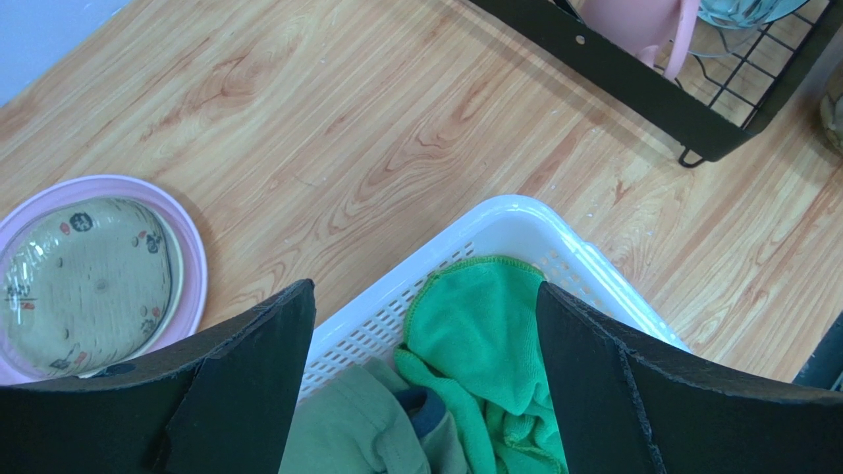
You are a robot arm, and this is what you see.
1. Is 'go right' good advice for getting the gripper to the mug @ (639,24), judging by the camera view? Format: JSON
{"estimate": "yes"}
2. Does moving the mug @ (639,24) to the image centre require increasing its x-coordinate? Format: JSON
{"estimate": "no"}
